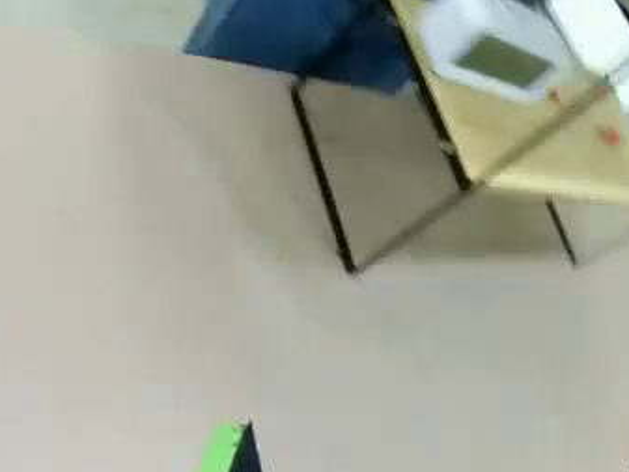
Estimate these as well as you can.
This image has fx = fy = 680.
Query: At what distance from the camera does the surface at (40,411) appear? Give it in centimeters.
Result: about 39.3 centimeters
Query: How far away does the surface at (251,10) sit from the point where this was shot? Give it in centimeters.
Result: about 91.7 centimeters
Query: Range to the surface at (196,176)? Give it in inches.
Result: about 22.0 inches
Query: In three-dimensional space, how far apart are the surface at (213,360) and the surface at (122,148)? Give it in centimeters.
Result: about 18.4 centimeters
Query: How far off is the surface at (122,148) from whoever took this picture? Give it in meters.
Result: about 0.526 meters
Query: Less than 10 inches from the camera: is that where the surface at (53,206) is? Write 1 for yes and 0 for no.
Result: 0
